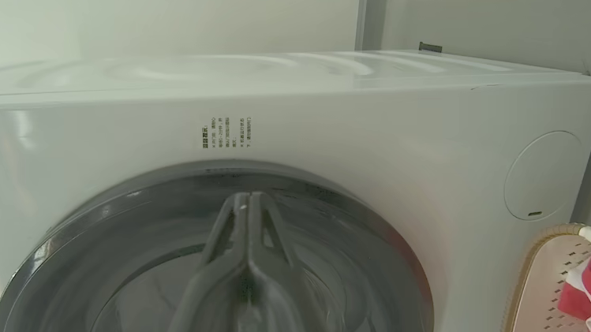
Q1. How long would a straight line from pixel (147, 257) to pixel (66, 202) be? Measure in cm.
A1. 9.7 centimetres

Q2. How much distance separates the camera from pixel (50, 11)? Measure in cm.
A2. 84.0 centimetres

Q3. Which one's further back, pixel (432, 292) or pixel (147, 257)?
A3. pixel (432, 292)

